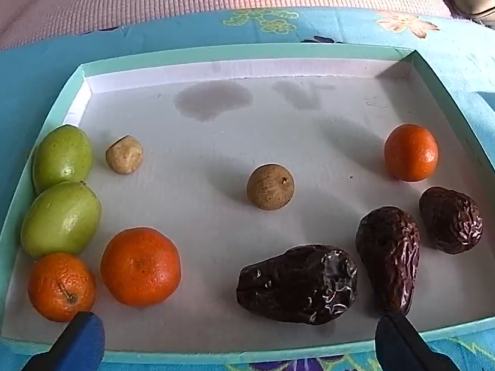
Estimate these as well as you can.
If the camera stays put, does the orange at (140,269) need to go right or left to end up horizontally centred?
Right.
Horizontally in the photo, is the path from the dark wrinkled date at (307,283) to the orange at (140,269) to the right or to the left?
Left.
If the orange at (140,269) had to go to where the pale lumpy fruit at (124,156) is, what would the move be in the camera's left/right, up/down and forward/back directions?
Left 3 centimeters; up 6 centimeters; forward 6 centimeters.
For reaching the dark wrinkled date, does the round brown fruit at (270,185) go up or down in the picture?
Down.
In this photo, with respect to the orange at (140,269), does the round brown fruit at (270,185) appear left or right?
Right.
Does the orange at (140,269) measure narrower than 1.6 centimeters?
No.
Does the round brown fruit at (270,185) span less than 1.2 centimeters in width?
No.
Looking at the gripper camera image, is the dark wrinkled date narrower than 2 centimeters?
No.
